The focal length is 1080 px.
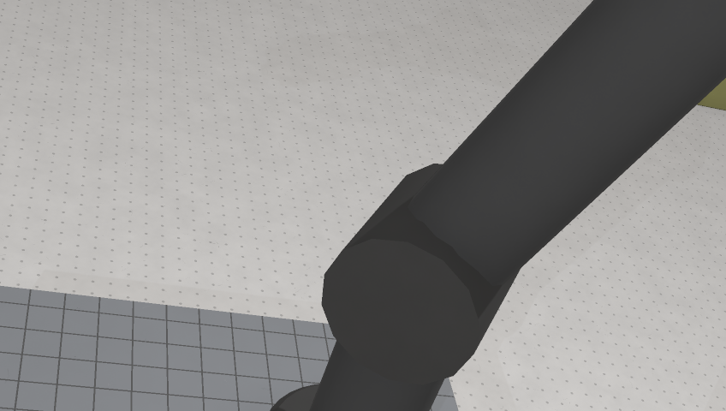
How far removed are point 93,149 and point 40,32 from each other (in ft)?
1.377

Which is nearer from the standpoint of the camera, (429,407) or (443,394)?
(429,407)

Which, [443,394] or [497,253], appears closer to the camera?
[497,253]

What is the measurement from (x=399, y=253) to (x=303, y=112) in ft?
6.111

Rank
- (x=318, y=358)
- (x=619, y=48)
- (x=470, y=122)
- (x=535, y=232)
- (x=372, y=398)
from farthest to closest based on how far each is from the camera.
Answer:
(x=470, y=122), (x=318, y=358), (x=372, y=398), (x=535, y=232), (x=619, y=48)

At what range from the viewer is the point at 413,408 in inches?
21.57

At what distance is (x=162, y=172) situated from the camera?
78.67 inches

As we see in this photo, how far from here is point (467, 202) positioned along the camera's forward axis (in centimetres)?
47.1

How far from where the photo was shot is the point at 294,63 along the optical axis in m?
2.487

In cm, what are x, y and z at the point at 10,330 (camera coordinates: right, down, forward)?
(-20.9, 7.4, 64.2)

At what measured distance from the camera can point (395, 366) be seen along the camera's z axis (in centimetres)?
50.9

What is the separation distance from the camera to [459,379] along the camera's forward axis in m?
1.782

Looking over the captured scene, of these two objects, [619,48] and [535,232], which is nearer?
[619,48]

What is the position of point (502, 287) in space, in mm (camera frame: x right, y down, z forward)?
(66, 39, 512)

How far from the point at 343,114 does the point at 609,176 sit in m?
1.931

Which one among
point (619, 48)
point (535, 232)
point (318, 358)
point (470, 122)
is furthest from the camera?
point (470, 122)

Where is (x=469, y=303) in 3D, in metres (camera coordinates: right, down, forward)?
(0.047, 0.043, 0.477)

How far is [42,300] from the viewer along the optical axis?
2.196 ft

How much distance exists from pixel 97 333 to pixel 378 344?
0.230 m

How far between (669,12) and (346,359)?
23.9cm

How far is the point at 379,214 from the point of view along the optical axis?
51.4cm

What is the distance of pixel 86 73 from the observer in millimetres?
2193

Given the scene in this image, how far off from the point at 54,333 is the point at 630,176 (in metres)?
2.055
